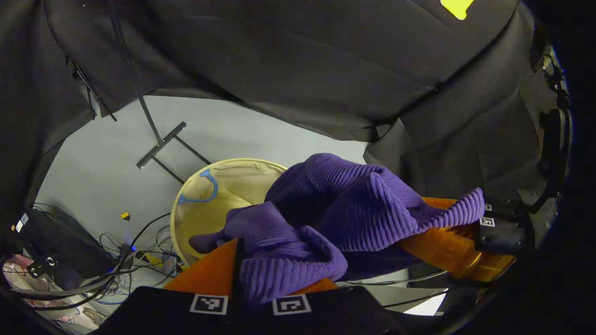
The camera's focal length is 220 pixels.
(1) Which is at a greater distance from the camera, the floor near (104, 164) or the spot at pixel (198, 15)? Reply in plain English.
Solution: Of the floor near (104, 164) and the spot at pixel (198, 15), the one sitting further away is the floor near (104, 164).
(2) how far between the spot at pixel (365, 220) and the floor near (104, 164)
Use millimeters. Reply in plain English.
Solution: The vector from the spot at pixel (365, 220) to the floor near (104, 164) has a length of 1114 mm.
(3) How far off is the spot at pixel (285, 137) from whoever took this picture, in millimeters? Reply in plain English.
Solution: Looking through the camera, the spot at pixel (285, 137) is about 1101 mm away.
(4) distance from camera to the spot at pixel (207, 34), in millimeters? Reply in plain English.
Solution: The spot at pixel (207, 34) lies at roughly 564 mm from the camera.
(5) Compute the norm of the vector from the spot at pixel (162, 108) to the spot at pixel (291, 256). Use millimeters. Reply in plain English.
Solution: The segment joining the spot at pixel (162, 108) and the spot at pixel (291, 256) has a length of 1150 mm.
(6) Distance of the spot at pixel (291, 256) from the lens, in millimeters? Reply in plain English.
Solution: From where the picture was taken, the spot at pixel (291, 256) is about 116 mm away.
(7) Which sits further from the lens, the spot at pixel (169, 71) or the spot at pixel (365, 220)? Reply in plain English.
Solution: Between the spot at pixel (365, 220) and the spot at pixel (169, 71), the more distant from the lens is the spot at pixel (169, 71).
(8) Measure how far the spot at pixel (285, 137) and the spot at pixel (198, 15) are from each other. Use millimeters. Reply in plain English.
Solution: Going straight from the spot at pixel (285, 137) to the spot at pixel (198, 15) covers 775 mm.
